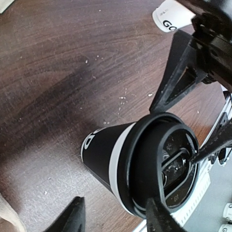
Input: How far above or below the gripper's pointing line is the lid located at [168, 164] in the wrist camera image?
Output: Up by 1.6 cm
Input: The cup located at [111, 157]: how do the jaws need to move on all three axes to get there?
Output: Left by 0.4 cm, up by 1.3 cm, forward by 3.4 cm
Input: Does aligning the hand with the lid located at [168, 164] involve moving right? Reply YES or NO.
Output: YES
Input: How far past the fingertips, in the pointing direction, is the lid located at [168, 164]?
Output: 2.1 cm
